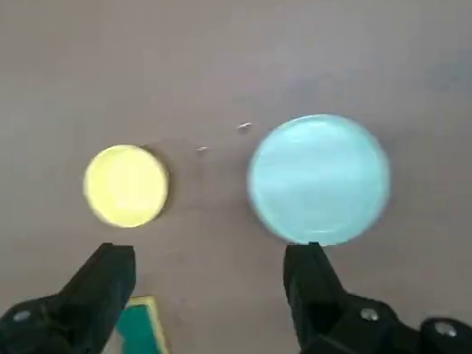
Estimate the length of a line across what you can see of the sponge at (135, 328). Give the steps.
Physical span ≈ 6.8 cm
Opposite edges: (119, 333), (160, 323)
Apparent span = √((160 - 119)² + (333 - 323)²) = 42 px
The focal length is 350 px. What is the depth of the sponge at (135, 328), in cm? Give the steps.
Distance from the camera = focal length × physical span / apparent span = 350 × 6.8 / 42 = 56.7 cm
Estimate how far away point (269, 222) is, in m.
0.495
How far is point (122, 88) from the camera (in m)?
0.528
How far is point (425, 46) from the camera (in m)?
0.460
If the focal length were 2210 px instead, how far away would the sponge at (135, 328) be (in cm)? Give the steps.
Distance from the camera = focal length × physical span / apparent span = 2210 × 6.8 / 42 = 357.8 cm
